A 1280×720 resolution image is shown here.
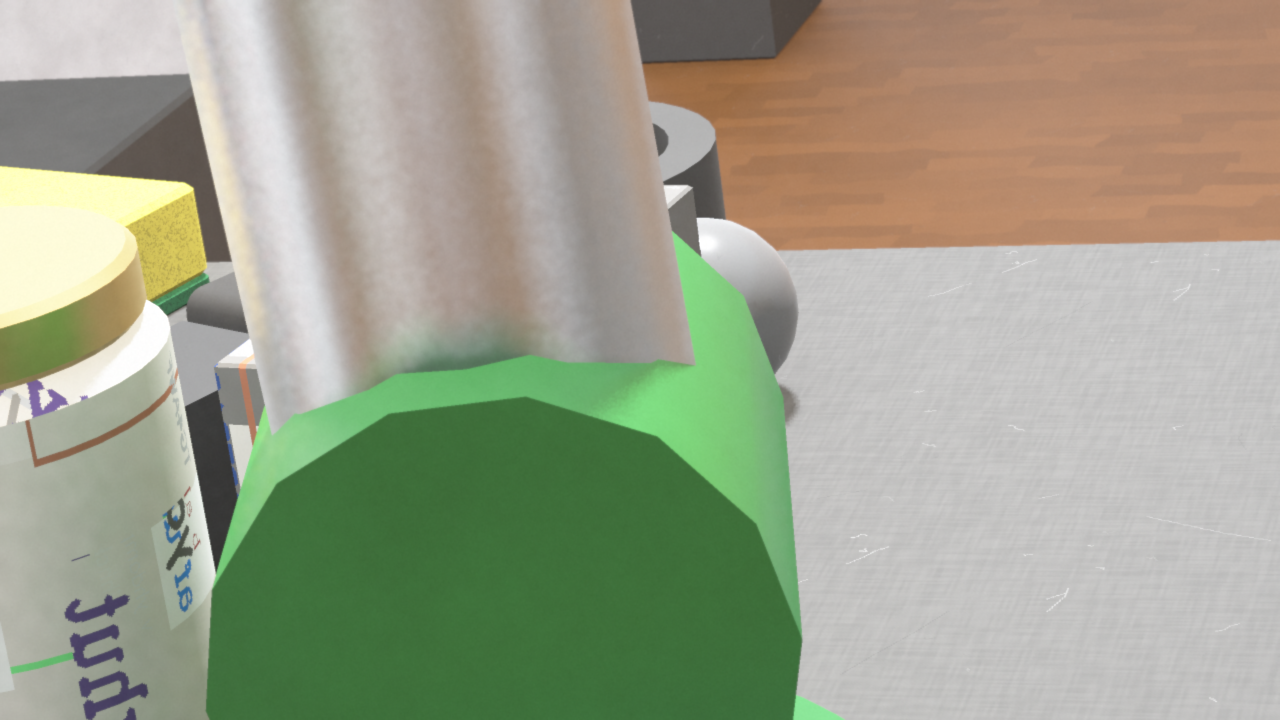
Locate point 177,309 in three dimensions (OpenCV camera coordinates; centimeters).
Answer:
(-13.8, -1.5, 105.7)

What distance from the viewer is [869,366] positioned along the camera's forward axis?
3.098ft

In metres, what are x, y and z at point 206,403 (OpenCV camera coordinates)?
(-0.105, 0.011, 0.857)

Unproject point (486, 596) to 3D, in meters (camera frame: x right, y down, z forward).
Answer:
(-0.025, 0.039, 0.580)

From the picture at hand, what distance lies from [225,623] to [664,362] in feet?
0.28

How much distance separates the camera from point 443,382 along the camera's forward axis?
0.58 meters

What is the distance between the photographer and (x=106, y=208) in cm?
104.4

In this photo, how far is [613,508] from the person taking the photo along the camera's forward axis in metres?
0.57

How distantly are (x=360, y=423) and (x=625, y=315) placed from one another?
0.05 m

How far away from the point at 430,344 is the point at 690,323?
0.222 ft

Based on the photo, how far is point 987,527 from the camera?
0.84m

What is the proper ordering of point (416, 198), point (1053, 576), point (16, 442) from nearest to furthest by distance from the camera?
point (416, 198), point (16, 442), point (1053, 576)

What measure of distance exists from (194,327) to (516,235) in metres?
0.34

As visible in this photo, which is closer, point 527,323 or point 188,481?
point 527,323

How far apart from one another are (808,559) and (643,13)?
3051mm

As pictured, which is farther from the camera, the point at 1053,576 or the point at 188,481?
the point at 1053,576

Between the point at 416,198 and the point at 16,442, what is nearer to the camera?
the point at 416,198

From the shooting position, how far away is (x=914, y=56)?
377.9 cm

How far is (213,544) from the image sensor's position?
2.840 ft

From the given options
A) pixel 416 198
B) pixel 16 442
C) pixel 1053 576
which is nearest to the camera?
pixel 416 198

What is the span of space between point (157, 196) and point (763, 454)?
46.6 centimetres

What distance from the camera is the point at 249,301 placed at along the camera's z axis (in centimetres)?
60.4

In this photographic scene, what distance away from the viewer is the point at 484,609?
581 millimetres
